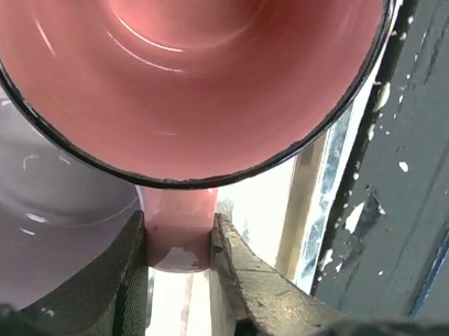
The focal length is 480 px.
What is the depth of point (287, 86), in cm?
11.9
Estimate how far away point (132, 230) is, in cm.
12.6
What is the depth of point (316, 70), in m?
0.111
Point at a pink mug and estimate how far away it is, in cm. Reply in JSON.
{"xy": [184, 18], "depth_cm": 14.8}
